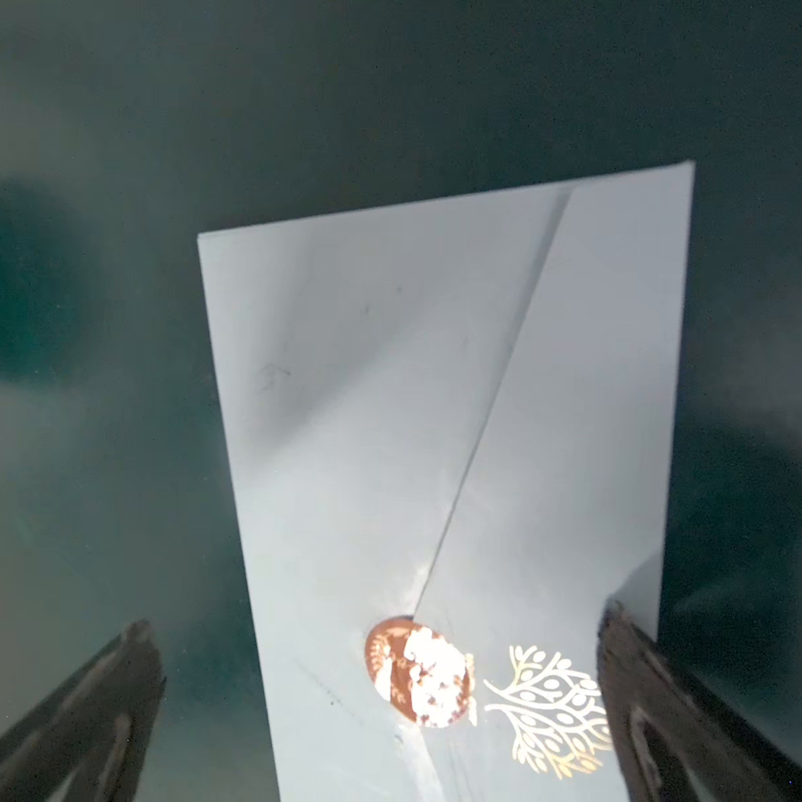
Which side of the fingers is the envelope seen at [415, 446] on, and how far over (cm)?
Right 1.0 cm
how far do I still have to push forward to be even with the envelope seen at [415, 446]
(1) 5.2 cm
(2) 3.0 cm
2
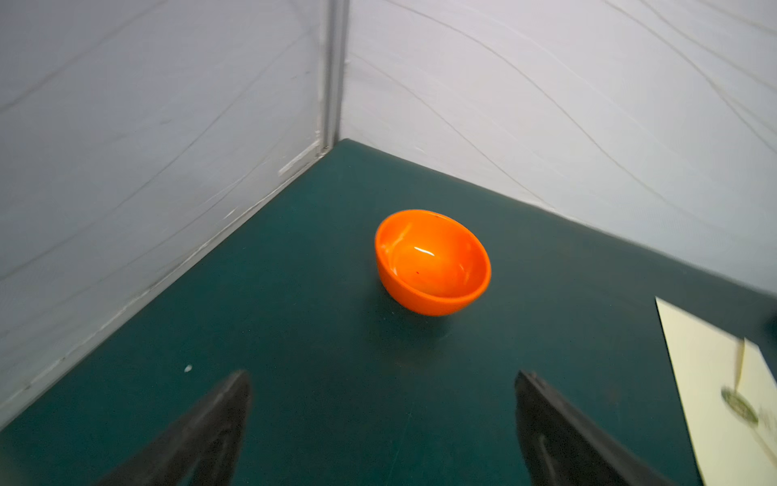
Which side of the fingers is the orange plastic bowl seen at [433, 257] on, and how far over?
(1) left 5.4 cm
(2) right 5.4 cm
2
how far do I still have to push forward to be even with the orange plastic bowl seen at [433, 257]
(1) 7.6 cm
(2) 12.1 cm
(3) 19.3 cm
3
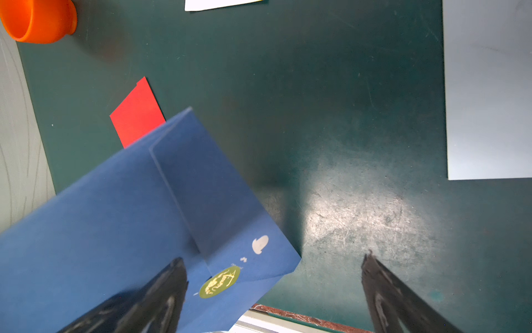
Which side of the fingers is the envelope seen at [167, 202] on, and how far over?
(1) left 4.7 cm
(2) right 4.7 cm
1
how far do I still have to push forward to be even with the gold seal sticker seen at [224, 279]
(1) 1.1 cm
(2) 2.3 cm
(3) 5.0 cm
2
